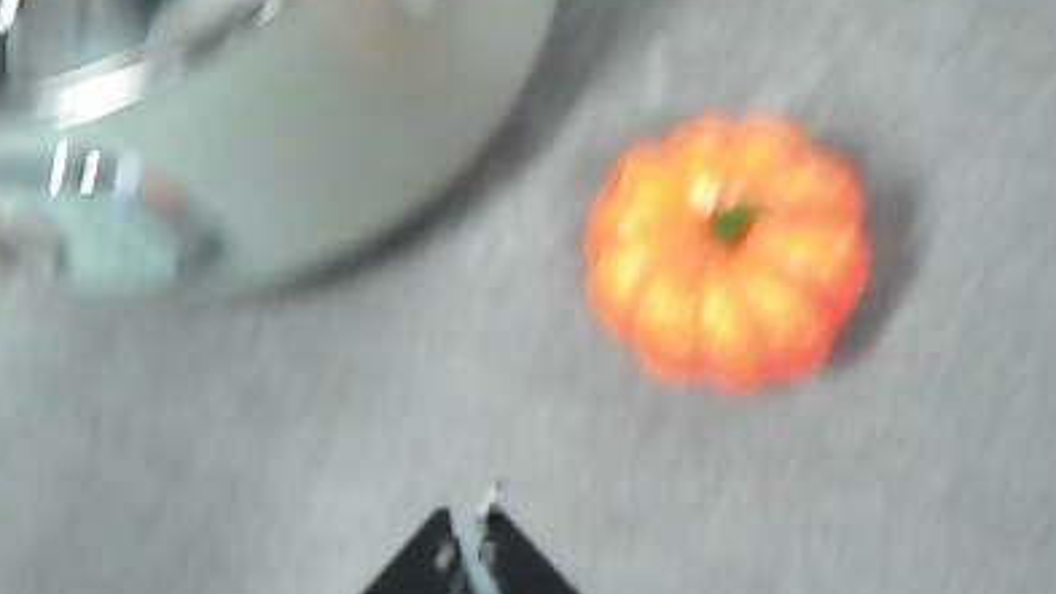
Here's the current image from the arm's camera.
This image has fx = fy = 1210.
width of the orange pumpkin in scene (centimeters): 8.0
